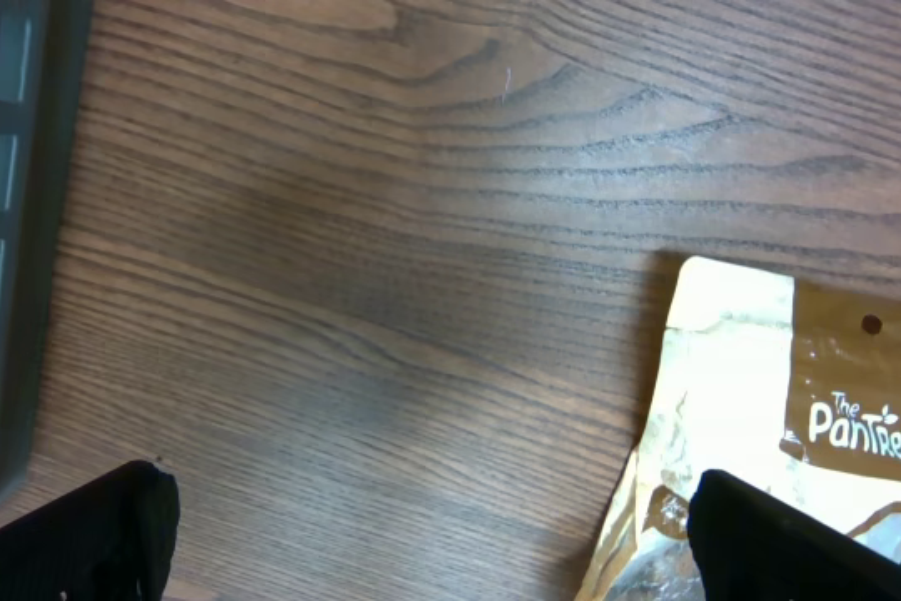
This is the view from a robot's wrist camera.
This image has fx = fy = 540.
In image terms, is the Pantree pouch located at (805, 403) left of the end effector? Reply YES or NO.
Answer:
NO
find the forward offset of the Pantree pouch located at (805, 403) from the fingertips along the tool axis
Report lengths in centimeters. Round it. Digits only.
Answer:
9
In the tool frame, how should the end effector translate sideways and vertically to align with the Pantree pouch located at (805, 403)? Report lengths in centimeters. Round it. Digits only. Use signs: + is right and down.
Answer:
[14, 5]
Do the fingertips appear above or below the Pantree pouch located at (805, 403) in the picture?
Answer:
below
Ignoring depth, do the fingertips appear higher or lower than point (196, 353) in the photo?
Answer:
lower
